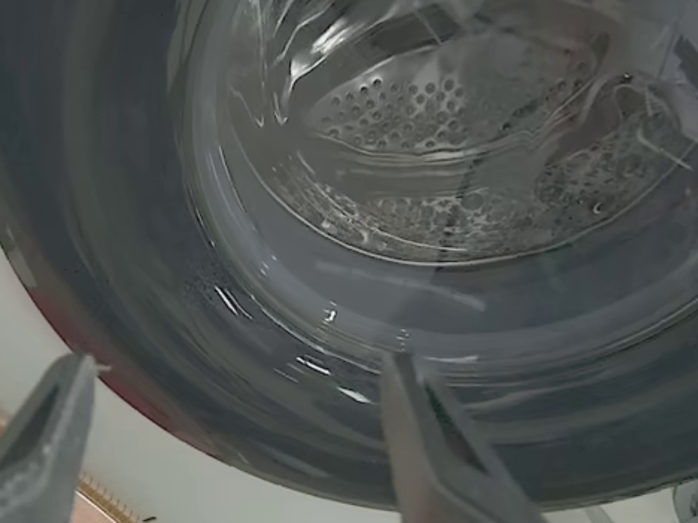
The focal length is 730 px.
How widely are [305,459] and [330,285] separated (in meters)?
0.11

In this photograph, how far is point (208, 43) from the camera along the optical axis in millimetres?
346

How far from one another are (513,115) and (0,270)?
28.7 cm

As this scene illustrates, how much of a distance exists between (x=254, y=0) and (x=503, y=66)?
0.13 meters

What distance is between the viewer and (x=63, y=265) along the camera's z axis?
36.0 cm

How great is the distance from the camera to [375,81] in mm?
389

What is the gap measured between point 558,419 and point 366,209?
176 mm

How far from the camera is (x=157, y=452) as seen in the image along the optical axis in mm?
480

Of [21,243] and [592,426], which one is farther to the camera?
[592,426]

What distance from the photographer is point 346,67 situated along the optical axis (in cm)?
38.3

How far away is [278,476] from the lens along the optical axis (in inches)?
17.84

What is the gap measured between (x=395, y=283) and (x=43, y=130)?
0.22 meters

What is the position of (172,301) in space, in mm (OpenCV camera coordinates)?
(-95, 21, 388)

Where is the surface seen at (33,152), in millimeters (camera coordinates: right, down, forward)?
(-147, -52, 332)

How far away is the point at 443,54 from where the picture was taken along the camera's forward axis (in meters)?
0.38

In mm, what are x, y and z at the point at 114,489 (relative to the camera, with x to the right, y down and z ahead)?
(-169, 165, 500)

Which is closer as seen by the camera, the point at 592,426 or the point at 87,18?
the point at 87,18

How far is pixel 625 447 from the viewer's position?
460 millimetres

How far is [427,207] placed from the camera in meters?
0.43

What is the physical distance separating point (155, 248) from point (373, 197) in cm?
12.8

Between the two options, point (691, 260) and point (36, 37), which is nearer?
point (36, 37)
